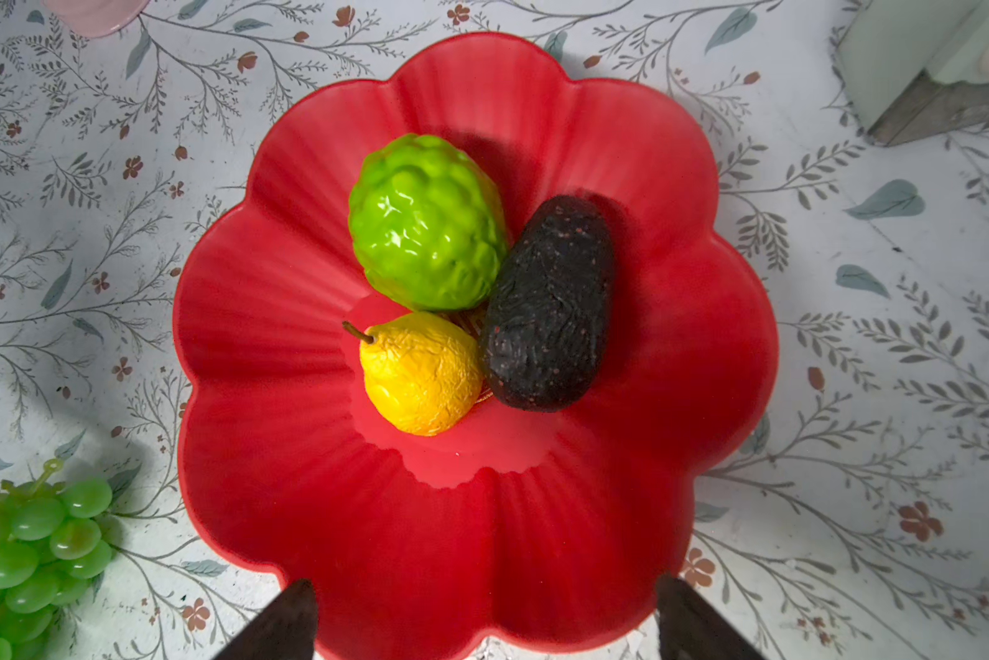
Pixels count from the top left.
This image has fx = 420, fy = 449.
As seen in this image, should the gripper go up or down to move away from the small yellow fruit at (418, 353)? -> Down.
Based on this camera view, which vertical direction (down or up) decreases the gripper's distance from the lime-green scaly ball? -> Up.
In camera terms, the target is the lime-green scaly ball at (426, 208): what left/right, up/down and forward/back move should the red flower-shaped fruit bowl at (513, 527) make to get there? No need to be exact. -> 1 inch left, 5 inches up and 1 inch back.
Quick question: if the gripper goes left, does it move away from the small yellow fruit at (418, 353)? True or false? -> False.
